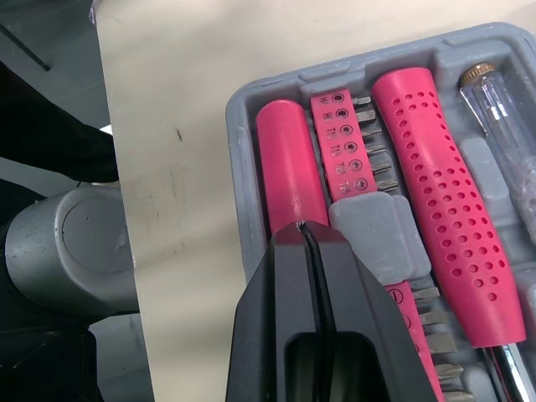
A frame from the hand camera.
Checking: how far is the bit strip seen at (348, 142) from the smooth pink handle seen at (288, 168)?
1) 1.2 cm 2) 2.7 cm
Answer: 2) 2.7 cm
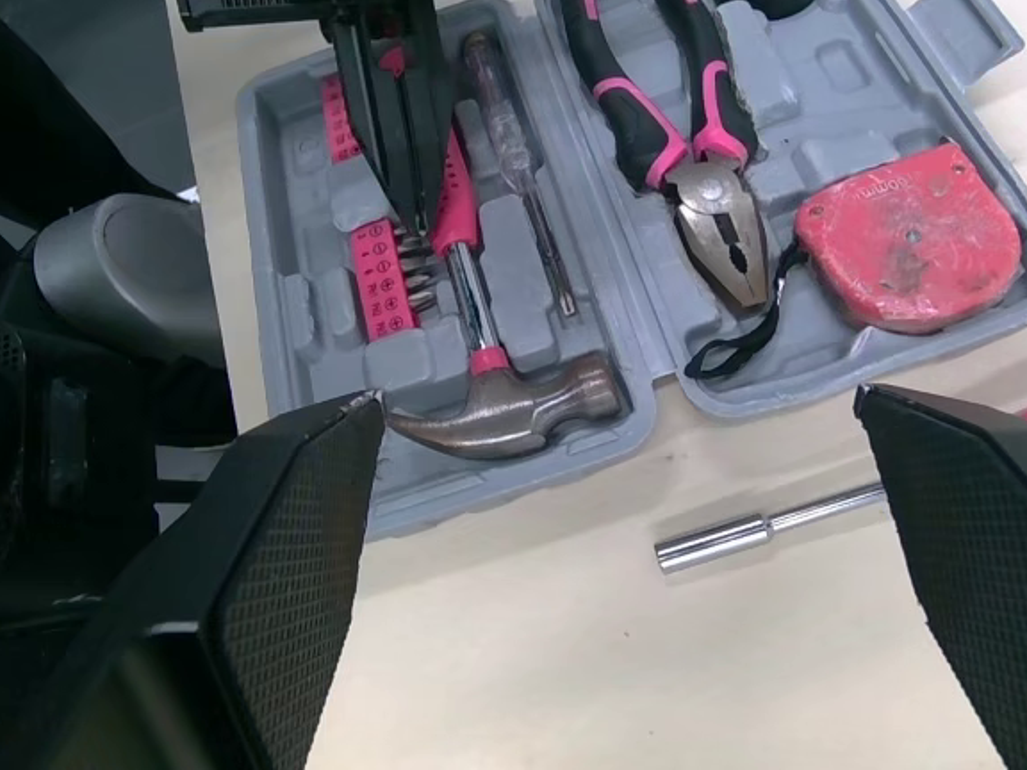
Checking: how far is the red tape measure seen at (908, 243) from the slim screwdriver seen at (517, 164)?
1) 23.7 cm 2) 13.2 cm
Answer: 2) 13.2 cm
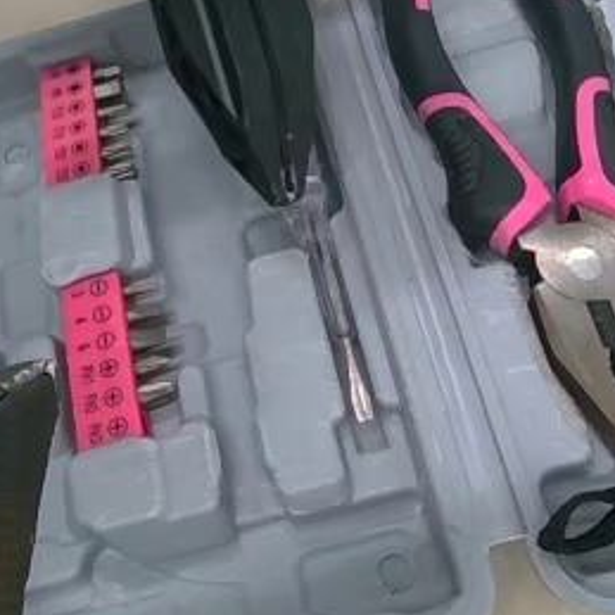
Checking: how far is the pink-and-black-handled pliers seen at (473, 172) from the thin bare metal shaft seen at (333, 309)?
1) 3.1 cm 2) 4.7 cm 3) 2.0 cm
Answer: 2) 4.7 cm
